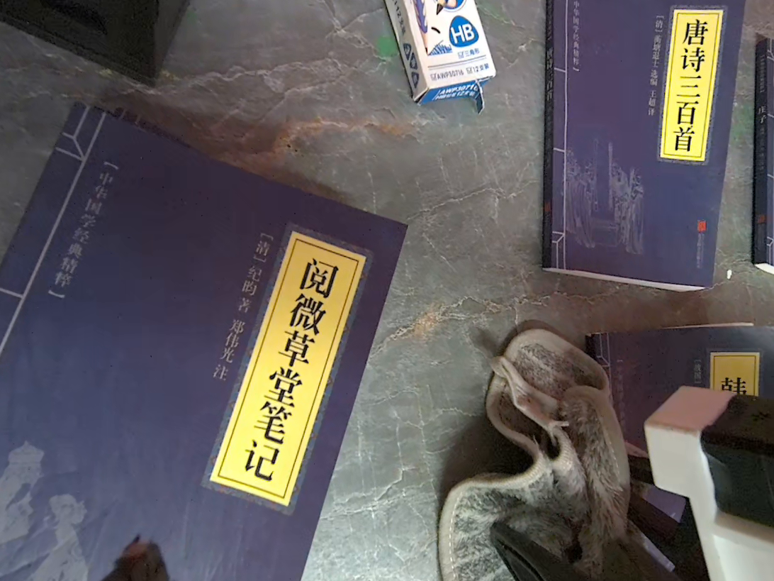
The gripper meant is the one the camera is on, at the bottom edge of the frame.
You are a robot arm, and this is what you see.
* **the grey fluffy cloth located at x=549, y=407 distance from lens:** 0.273 m
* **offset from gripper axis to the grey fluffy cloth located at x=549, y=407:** right by 0.094 m, then down by 0.090 m
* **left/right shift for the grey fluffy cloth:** right by 0.094 m
